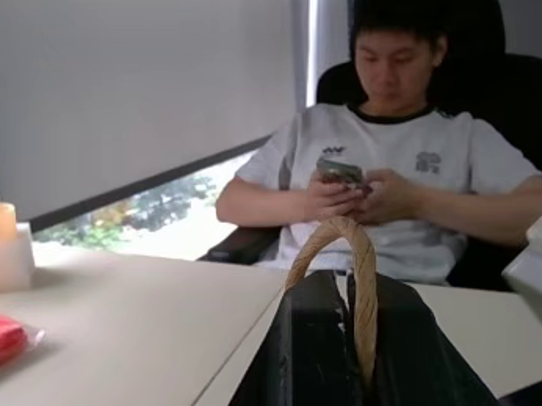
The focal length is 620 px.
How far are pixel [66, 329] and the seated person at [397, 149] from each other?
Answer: 30.6 inches
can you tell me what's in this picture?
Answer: someone in a white t-shirt sits in a dark chair behind a pale table, with a window and blind beside them and a black gripper with a tan twisted loop up front.
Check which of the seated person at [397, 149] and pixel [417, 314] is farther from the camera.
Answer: the seated person at [397, 149]
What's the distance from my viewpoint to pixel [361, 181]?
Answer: 41.3 inches
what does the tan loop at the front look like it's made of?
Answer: it looks like twisted paper cord or rope.
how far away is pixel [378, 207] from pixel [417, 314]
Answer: 38.7 inches
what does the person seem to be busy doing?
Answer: they seem to be using a phone held in both hands.
